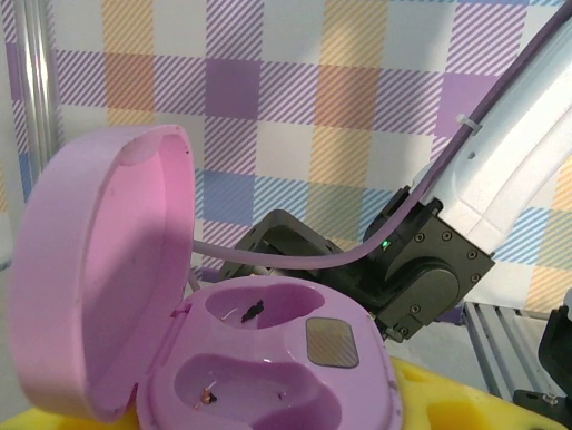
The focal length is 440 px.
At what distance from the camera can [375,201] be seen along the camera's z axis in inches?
27.00

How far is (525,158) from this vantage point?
10.52 inches

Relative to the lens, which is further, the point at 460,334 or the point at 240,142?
the point at 240,142

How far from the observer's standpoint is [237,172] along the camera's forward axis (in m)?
0.716

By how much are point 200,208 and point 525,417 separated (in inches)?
27.85

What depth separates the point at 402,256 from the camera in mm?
281

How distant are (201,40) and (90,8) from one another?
19.4 centimetres

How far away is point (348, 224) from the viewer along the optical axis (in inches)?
27.71

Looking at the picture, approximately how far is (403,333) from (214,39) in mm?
544

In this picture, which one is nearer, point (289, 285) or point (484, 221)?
point (289, 285)

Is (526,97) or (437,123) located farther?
(437,123)

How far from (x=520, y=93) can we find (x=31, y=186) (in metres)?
0.765

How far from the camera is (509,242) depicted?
0.662m

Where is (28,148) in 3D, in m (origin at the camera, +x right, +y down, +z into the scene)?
(-0.449, -0.116, 0.739)

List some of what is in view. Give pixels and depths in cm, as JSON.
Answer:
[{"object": "open pink charging case", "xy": [274, 396], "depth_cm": 6.5}]

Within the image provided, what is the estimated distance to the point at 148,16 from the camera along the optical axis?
670 millimetres

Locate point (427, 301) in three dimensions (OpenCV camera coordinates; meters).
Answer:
(0.088, 0.054, 0.274)

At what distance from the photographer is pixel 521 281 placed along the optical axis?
675 mm
